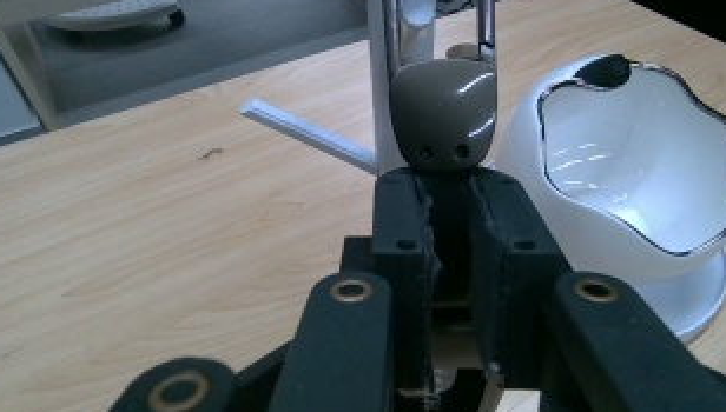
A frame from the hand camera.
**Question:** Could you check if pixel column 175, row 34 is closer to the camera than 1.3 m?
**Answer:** nope

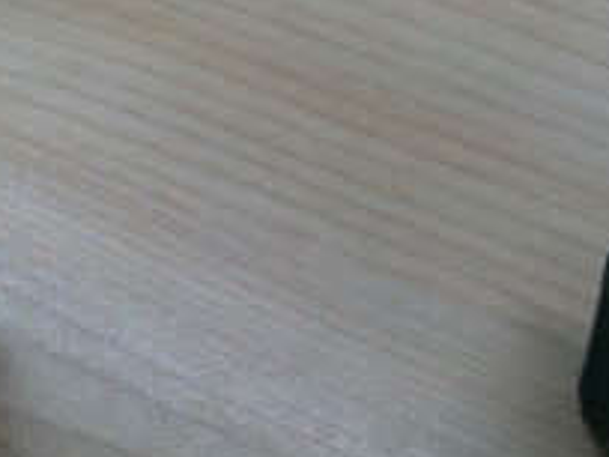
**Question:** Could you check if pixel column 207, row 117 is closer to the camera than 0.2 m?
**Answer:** yep

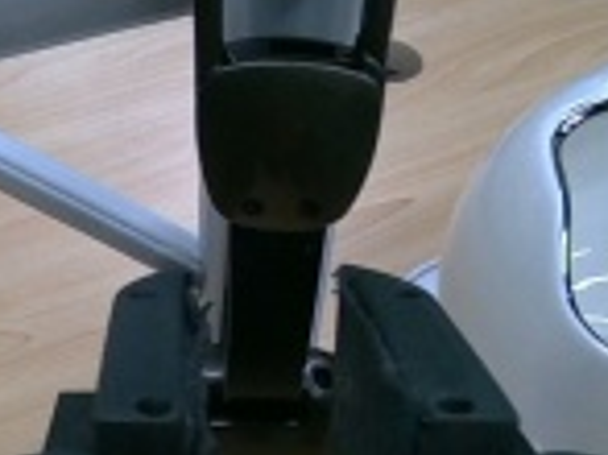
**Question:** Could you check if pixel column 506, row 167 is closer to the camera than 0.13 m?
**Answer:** nope

